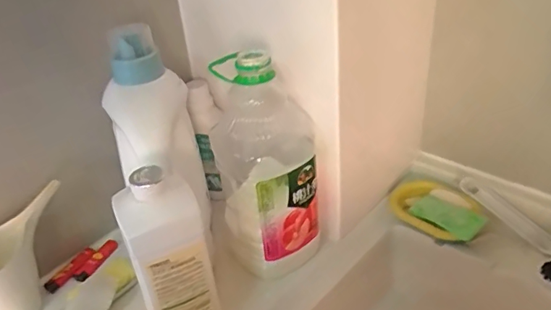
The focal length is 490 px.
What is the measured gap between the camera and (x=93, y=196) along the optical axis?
70.0cm

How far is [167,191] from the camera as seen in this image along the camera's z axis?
1.527 ft

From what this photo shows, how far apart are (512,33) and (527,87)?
0.258 feet

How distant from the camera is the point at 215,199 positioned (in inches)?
31.62

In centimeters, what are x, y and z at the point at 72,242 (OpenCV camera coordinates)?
(-30.5, 13.2, 73.3)

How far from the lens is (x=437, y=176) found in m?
0.76

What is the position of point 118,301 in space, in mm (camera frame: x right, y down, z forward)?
(-202, 188, 625)

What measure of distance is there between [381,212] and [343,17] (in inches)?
12.92

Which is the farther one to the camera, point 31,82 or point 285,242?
point 31,82

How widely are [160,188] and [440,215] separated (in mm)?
412

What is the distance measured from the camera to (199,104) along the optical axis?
70.9 centimetres

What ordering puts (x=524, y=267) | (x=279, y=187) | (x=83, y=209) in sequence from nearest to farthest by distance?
(x=279, y=187) < (x=524, y=267) < (x=83, y=209)

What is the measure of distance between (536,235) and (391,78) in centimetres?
29.3

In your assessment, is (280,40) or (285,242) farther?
(280,40)

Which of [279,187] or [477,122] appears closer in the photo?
[279,187]

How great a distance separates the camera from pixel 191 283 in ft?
1.67

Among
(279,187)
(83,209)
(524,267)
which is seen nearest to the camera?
(279,187)

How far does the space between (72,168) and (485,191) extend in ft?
1.96

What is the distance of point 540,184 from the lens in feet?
2.27

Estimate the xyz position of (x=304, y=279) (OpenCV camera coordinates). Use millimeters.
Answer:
(39, 166, 649)

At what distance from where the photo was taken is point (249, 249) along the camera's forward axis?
0.63 metres

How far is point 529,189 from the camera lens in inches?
27.60

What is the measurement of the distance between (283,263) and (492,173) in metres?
0.35
